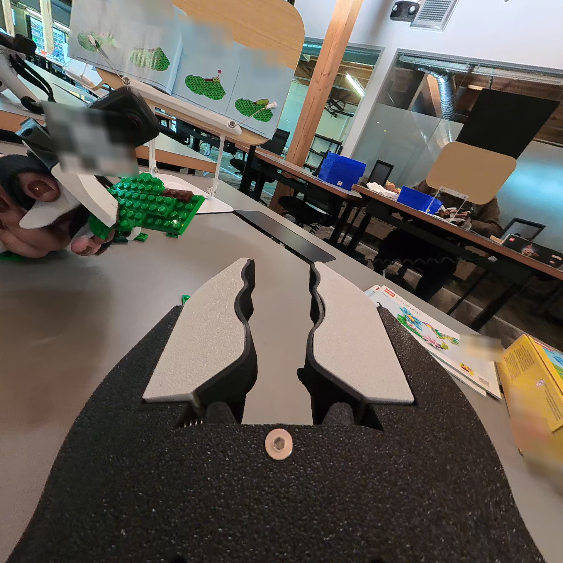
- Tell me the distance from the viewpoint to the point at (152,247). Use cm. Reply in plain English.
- About 31 cm from the camera.
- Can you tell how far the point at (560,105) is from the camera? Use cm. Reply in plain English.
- That's 245 cm.
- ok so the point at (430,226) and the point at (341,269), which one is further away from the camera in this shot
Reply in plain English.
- The point at (430,226) sits farther back.
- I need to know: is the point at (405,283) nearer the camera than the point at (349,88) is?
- Yes.
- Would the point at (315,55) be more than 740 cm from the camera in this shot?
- No.
